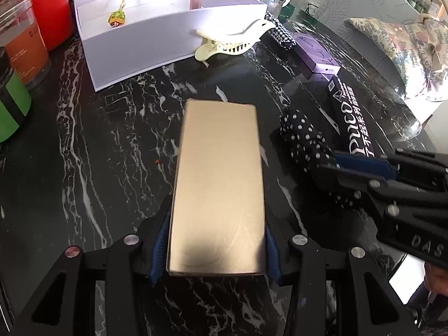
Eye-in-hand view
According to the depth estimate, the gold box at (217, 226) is 8.5 cm from the camera.
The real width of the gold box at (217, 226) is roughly 4.3 cm.
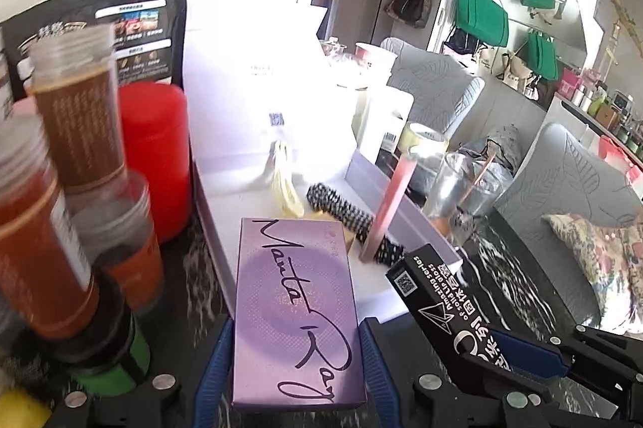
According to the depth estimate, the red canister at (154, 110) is 22.1 cm from the camera.
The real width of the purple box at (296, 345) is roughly 4.8 cm.
